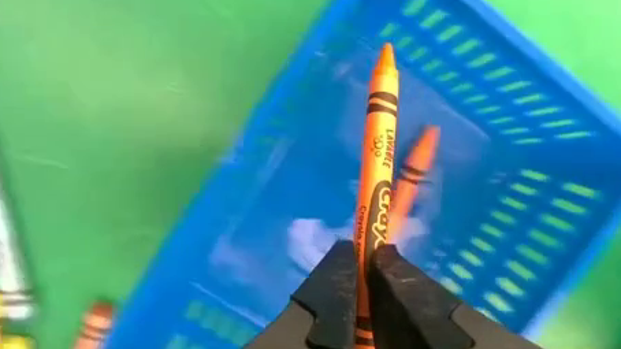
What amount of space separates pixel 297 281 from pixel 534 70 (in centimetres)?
11.9

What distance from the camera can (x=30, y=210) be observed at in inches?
7.12

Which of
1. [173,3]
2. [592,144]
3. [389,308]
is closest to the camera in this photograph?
[389,308]

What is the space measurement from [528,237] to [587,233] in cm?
2.3

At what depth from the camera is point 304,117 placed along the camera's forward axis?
0.179 m

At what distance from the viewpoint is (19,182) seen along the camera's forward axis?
179mm

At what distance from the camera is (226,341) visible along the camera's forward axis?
0.188 meters

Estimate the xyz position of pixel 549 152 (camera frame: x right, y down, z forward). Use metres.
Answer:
(0.093, -0.009, 0.169)

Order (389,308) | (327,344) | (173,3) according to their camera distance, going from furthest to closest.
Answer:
(173,3) → (389,308) → (327,344)

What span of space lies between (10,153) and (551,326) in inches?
9.63

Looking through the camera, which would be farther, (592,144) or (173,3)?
(173,3)

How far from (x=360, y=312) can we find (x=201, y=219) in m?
0.059

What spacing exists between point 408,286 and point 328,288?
1.5 cm

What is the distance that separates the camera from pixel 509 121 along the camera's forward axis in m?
0.169

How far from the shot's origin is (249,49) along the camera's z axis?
17.7cm

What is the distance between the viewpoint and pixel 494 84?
15.4 centimetres

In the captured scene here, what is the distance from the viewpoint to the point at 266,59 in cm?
17.8

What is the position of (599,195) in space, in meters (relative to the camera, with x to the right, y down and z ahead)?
(0.097, 0.007, 0.145)

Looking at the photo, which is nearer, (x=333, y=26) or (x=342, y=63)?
(x=333, y=26)

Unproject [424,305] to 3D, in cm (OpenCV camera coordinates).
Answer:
(1.9, 2.2, 7.3)

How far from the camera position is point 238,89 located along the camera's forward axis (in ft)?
0.588

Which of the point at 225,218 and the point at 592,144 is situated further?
the point at 225,218
